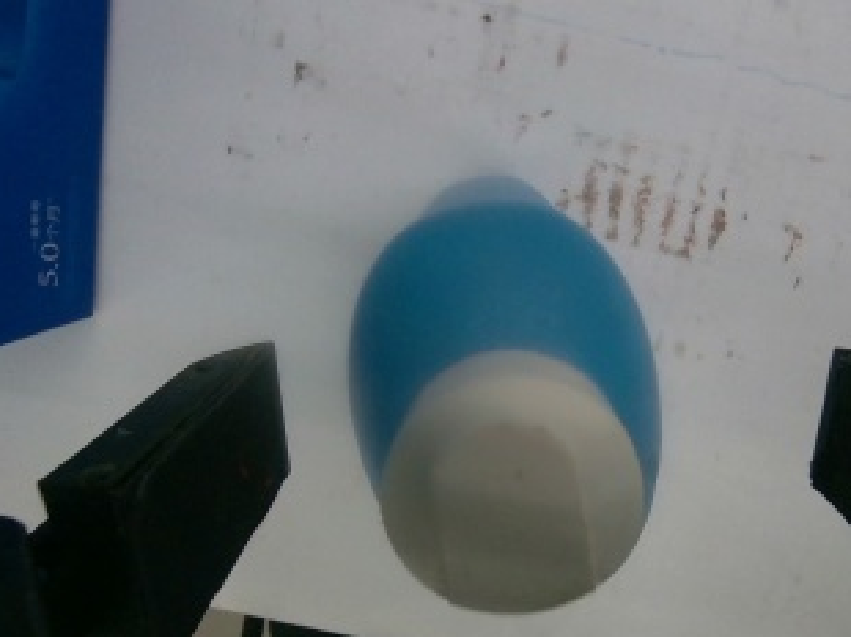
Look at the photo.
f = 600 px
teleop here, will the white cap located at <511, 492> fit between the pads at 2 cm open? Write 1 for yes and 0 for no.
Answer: 0
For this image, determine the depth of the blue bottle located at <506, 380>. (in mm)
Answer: 72 mm.
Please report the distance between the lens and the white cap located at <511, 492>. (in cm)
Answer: 6.3 cm.
